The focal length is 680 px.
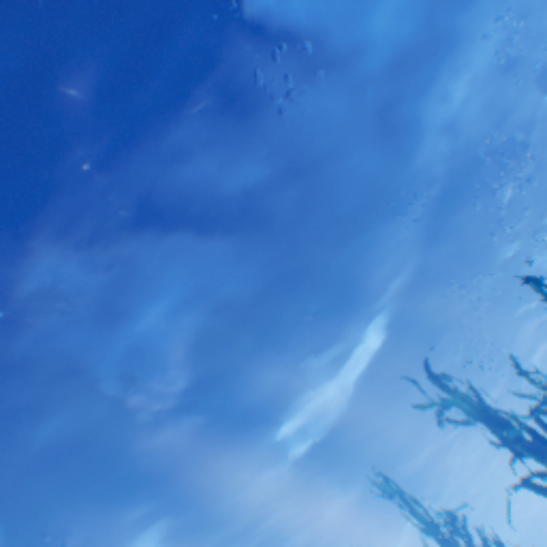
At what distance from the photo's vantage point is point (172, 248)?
10.8 meters

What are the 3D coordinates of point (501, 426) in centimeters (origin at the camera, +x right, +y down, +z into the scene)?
(292, 196, 877)

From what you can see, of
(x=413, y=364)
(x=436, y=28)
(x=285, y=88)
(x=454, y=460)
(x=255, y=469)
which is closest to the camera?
(x=285, y=88)

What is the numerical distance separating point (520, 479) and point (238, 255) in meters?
5.80

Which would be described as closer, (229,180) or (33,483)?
(229,180)

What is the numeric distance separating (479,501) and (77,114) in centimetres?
3549

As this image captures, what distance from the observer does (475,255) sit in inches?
716

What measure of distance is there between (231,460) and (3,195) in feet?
32.3

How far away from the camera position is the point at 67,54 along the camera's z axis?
783cm

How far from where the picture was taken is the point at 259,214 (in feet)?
38.1

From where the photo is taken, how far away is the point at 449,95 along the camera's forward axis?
13092 millimetres

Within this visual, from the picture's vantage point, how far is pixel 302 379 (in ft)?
52.9

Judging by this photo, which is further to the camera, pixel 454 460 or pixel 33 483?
pixel 454 460

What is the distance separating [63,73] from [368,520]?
22.7m

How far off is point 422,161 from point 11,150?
8.43 metres

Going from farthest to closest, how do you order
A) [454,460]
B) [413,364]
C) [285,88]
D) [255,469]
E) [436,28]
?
[454,460]
[413,364]
[255,469]
[436,28]
[285,88]

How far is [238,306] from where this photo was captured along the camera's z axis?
12.8 m

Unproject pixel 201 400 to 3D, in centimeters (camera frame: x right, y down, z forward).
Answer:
(-145, 259, 1392)

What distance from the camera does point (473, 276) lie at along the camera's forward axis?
18.9m

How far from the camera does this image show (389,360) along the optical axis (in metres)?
18.7

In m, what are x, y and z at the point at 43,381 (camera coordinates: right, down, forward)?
(-3.59, 1.69, 10.72)

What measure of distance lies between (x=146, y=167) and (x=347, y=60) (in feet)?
12.2

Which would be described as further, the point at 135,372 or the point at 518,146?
the point at 518,146
